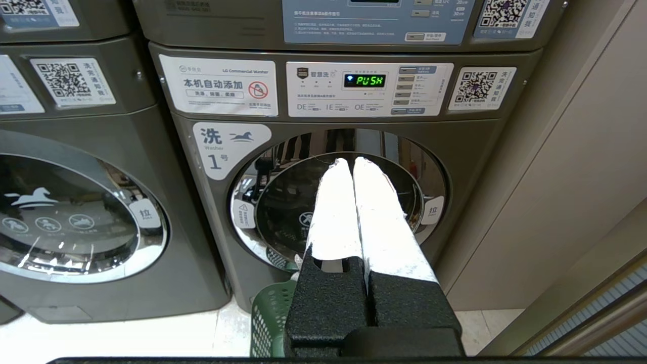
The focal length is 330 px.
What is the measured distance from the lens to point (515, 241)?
935 mm

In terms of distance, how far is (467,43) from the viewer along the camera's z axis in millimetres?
528

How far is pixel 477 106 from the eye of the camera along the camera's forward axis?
622mm

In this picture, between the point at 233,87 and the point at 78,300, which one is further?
the point at 78,300

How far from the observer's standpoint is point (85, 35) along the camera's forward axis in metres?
0.510

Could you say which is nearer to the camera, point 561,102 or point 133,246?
point 561,102

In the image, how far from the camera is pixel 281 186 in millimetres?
746

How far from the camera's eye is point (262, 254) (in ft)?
2.989

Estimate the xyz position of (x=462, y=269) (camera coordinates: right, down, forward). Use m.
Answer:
(0.430, 0.273, 1.038)

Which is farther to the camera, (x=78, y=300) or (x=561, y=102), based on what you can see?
(x=78, y=300)

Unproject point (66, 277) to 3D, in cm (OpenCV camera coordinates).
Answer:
(-73.6, 26.9, 93.2)

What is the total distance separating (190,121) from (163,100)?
0.091 metres

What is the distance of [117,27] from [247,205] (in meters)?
0.421

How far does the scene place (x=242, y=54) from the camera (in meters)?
0.522

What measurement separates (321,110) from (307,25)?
0.497ft

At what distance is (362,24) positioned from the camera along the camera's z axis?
49.3cm

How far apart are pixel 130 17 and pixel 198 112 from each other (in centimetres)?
17.8

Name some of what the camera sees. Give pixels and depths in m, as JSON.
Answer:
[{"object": "green laundry basket", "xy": [270, 313], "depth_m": 0.990}, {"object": "beige wall panel", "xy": [566, 176], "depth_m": 0.754}, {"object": "washer", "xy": [290, 195], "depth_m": 0.771}]
